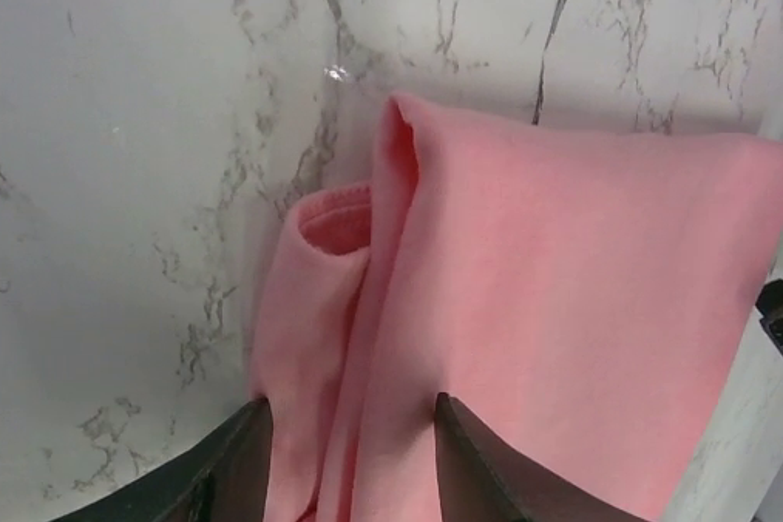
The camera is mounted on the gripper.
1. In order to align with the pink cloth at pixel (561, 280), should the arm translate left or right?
right
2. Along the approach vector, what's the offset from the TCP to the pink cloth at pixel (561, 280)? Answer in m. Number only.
0.037
